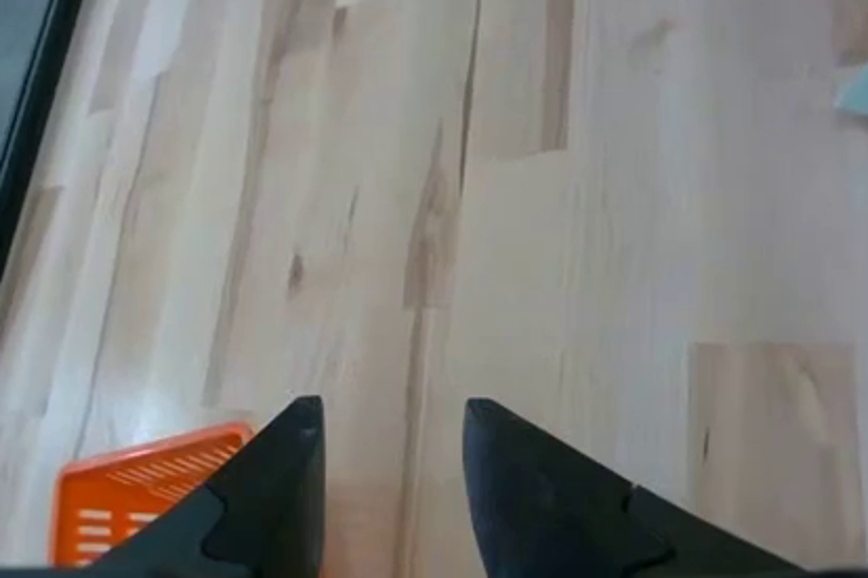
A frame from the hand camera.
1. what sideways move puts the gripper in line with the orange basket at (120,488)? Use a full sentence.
Measured left/right from the fingertips, the orange basket sits 10.6 centimetres left.
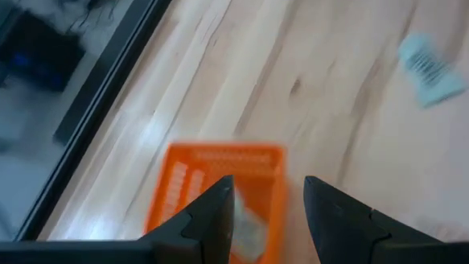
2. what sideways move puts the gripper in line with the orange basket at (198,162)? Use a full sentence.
Measured left/right from the fingertips, the orange basket sits 5.7 centimetres left.
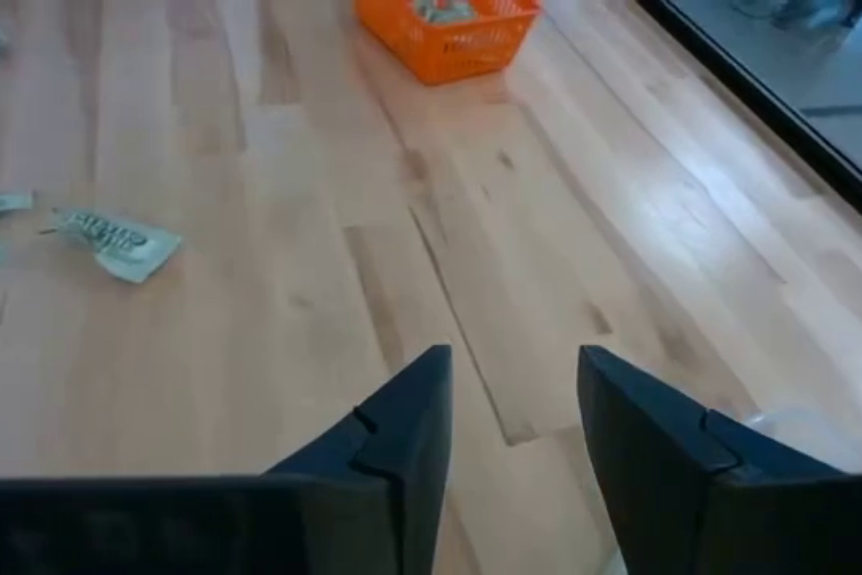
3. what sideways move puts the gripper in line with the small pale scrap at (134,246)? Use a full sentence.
Measured left/right from the fingertips, the small pale scrap at (134,246) sits 19.2 centimetres left.
